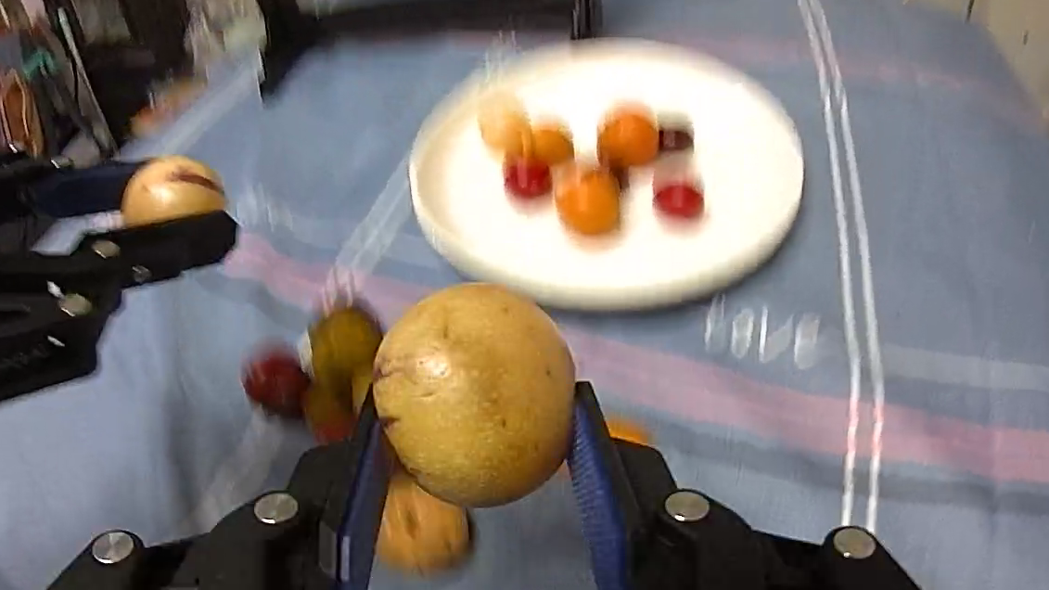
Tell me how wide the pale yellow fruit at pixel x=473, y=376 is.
Roughly 4 cm.
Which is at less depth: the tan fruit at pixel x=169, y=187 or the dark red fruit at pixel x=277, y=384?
The tan fruit.
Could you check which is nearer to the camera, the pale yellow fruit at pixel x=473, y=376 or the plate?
The pale yellow fruit.
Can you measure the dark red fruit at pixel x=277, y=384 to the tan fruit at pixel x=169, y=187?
Roughly 15 cm.
